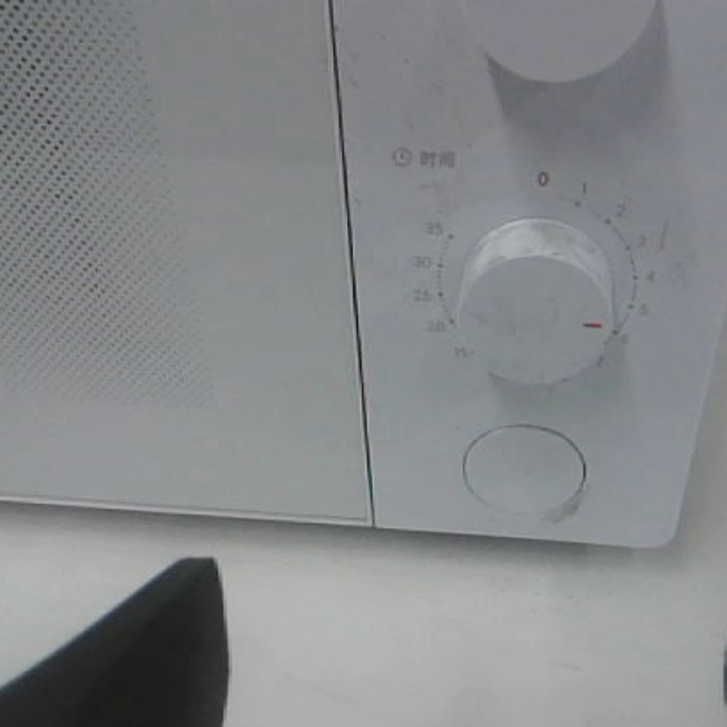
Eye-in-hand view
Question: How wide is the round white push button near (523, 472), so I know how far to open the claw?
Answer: 3.5 centimeters

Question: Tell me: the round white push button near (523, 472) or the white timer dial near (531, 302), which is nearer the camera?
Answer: the white timer dial

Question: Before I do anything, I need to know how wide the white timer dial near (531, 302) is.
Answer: 3.6 centimeters

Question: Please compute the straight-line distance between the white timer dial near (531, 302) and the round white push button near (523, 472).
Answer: 7.0 centimeters

